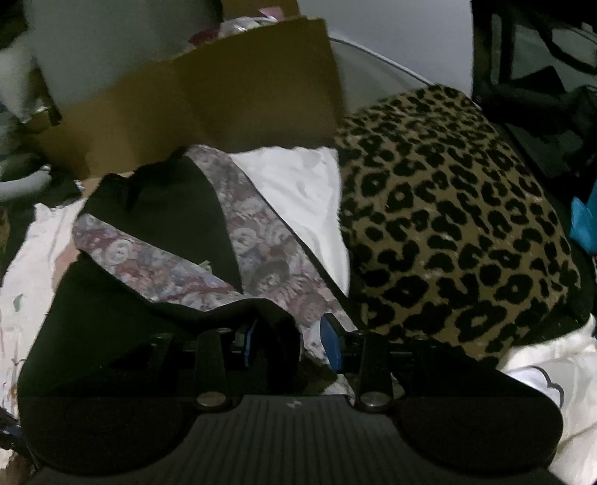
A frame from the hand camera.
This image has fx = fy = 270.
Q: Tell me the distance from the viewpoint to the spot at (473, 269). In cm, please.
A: 14.8 cm
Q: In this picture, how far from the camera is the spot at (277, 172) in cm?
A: 35.7 cm
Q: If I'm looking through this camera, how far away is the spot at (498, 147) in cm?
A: 21.0 cm
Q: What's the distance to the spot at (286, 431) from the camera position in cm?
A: 4.6 cm
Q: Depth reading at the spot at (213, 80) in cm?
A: 35.0 cm
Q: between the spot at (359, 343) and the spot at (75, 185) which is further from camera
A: The spot at (75, 185)
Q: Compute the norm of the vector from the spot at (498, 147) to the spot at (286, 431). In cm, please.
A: 29.6 cm
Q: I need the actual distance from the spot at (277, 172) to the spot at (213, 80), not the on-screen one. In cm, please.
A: 18.2 cm
